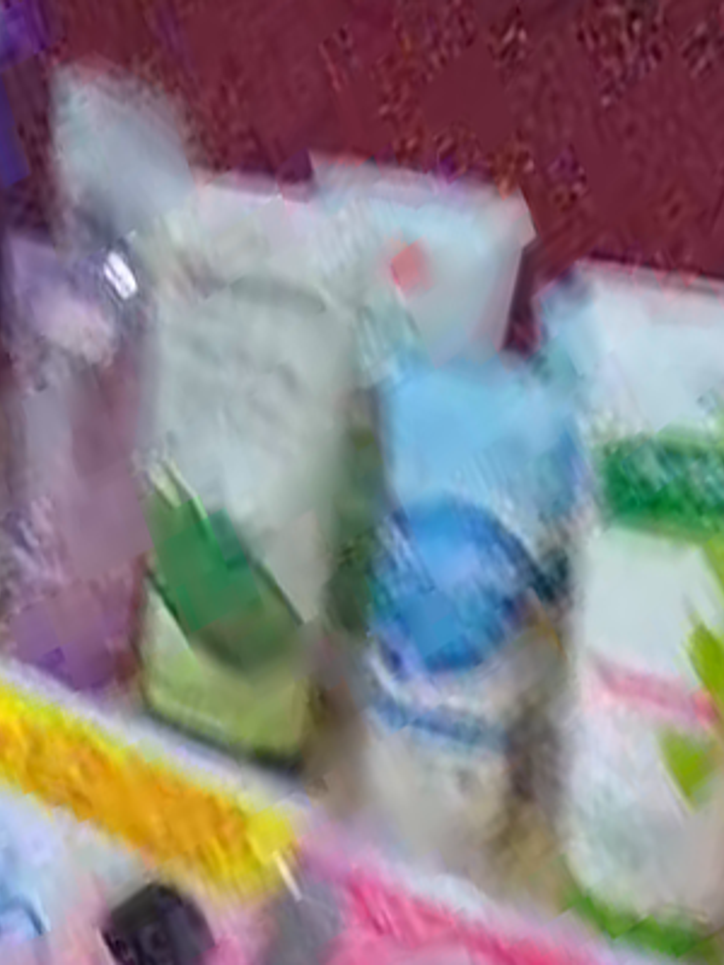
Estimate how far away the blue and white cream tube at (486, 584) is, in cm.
43.4
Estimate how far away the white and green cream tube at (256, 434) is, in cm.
46.7
